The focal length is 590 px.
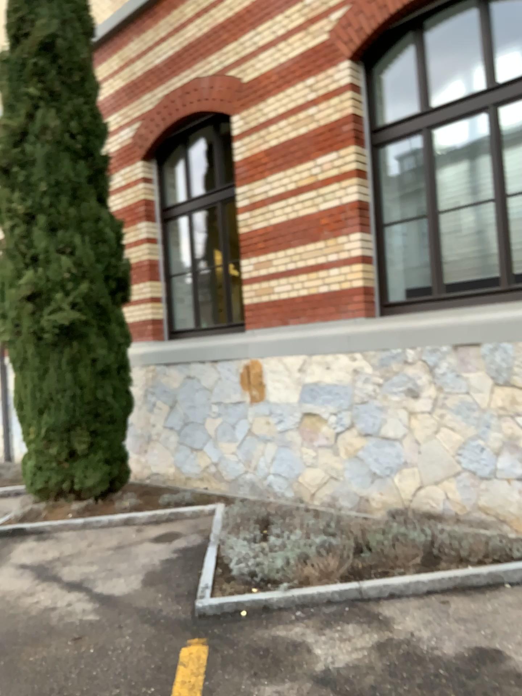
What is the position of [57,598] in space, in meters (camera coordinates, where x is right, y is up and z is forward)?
(-1.39, -1.76, 4.00)

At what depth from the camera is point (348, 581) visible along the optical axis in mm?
3658

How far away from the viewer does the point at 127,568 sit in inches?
175

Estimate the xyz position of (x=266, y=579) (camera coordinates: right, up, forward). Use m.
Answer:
(0.04, -1.51, 3.69)

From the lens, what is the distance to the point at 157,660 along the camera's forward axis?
3.03 meters

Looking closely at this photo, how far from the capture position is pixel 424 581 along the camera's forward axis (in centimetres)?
356

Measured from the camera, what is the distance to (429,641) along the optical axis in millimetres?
2953

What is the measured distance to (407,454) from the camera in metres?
4.87

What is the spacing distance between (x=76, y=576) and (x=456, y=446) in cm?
307

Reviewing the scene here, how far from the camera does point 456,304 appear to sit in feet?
16.4

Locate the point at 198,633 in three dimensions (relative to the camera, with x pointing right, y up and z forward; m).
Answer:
(-0.34, -1.64, 3.28)

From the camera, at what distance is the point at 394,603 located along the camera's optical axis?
341cm

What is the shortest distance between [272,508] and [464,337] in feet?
6.67

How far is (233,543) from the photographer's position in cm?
414

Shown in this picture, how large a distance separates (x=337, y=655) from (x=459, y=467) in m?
2.09
